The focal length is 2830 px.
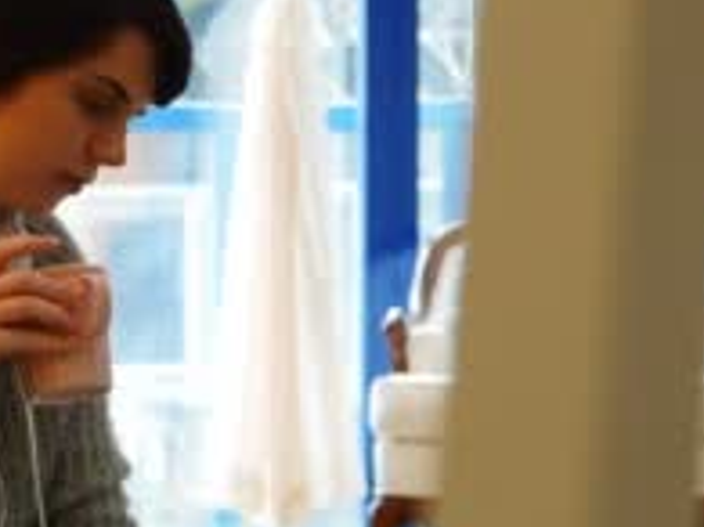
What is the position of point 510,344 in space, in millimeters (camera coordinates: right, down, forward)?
(25, 13, 445)

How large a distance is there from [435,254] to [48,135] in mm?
3782

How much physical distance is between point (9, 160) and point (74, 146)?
0.05 m

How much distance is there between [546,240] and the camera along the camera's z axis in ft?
1.45

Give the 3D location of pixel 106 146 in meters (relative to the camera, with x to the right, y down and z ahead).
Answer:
(-0.18, -0.08, 2.06)

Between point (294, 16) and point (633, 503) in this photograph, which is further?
point (294, 16)

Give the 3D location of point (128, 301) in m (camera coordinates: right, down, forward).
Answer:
(-0.46, 0.08, 5.95)

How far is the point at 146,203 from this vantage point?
5.95m

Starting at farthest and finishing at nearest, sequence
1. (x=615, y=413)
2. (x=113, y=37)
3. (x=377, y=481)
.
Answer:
(x=377, y=481) > (x=113, y=37) > (x=615, y=413)

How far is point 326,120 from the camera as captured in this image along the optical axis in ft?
19.4

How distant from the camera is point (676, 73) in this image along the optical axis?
1.45ft

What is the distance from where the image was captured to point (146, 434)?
19.4ft

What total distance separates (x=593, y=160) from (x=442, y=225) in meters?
5.67

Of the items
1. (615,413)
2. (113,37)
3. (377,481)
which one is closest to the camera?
(615,413)

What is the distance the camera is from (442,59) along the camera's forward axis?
20.3 feet

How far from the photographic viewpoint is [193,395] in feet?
19.5

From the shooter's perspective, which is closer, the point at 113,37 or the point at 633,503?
the point at 633,503

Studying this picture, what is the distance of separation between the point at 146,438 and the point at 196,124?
0.67 meters

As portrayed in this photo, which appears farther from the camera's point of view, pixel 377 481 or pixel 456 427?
pixel 377 481

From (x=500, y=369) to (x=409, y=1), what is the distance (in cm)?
566

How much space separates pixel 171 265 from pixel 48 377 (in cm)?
393

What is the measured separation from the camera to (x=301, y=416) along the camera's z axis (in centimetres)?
572

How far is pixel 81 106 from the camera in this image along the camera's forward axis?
2.04 metres
